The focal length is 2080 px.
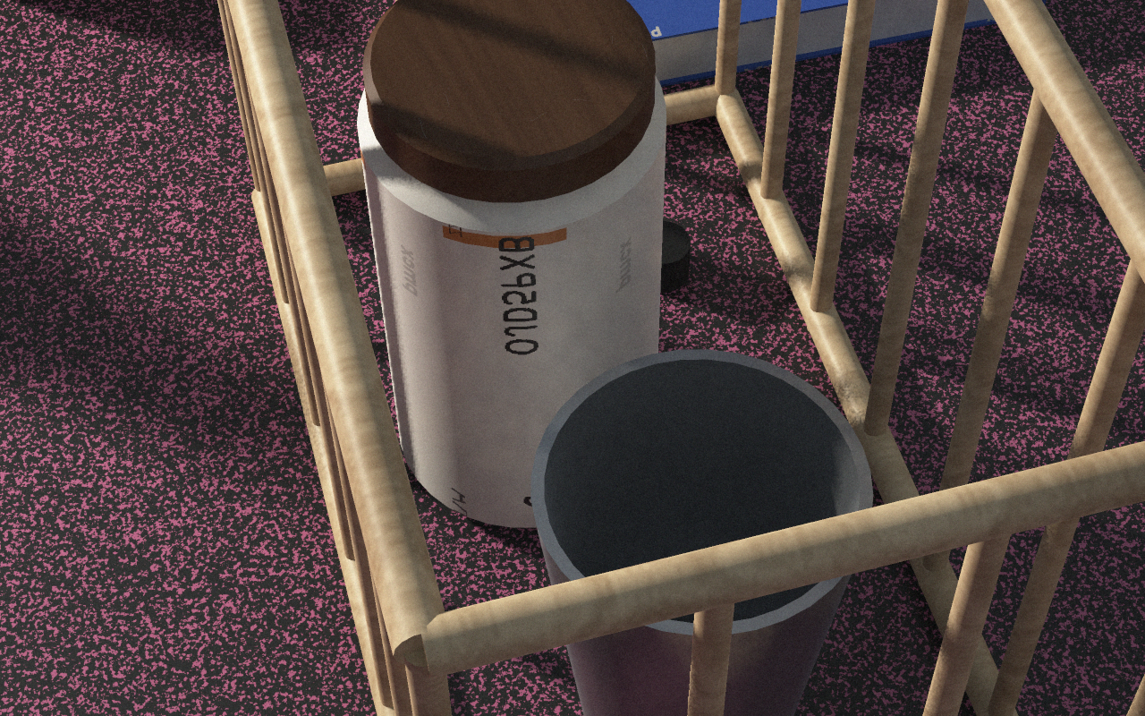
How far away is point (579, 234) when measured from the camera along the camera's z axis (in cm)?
48.6

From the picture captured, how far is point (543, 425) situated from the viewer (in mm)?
542

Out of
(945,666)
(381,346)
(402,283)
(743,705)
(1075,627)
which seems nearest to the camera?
(945,666)

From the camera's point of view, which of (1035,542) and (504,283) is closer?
(504,283)

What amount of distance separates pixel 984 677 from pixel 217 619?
20.7 cm

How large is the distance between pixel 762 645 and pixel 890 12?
305 mm

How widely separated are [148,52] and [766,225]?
0.221 metres

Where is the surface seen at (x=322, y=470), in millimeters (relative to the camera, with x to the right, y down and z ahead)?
(-71, 32, 589)

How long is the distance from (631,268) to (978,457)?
146 millimetres

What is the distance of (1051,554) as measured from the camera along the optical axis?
47.3 centimetres

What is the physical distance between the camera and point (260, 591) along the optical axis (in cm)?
57.7

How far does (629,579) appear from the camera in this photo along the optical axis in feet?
1.122

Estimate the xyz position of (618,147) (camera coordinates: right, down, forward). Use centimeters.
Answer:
(1.1, -4.8, 47.7)

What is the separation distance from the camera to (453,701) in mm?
556

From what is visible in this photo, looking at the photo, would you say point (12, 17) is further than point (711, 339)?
Yes

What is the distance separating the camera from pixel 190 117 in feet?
2.248

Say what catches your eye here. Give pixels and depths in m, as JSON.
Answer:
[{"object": "jar", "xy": [509, 225], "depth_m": 0.479}]

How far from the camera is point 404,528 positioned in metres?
0.349
